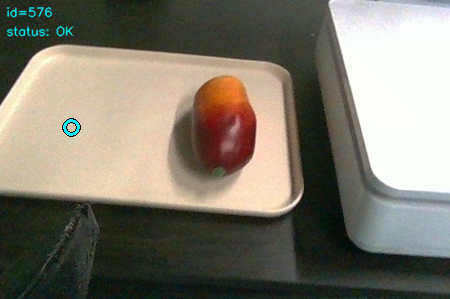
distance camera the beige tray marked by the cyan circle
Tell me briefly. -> Approximately 432 millimeters.
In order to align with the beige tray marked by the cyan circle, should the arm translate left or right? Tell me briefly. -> Left, no doubt.
